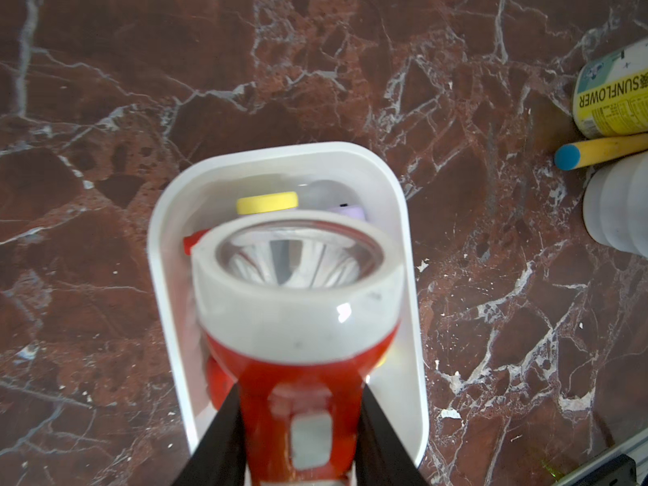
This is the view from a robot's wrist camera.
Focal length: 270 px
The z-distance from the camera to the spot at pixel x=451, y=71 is 10.8 inches.
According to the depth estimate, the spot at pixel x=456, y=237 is 11.5 inches from the camera.
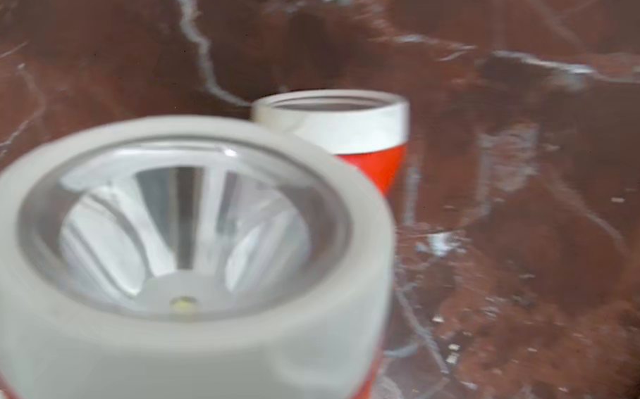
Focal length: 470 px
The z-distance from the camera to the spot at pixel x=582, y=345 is 10.1 inches.
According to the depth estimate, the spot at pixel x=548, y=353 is 9.9 inches from the camera.
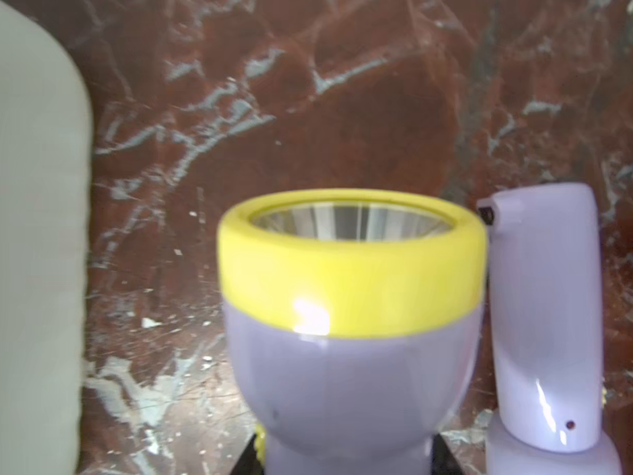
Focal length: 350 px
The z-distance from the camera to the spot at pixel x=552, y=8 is 5.3 inches.
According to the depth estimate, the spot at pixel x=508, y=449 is 4.8 inches from the camera.
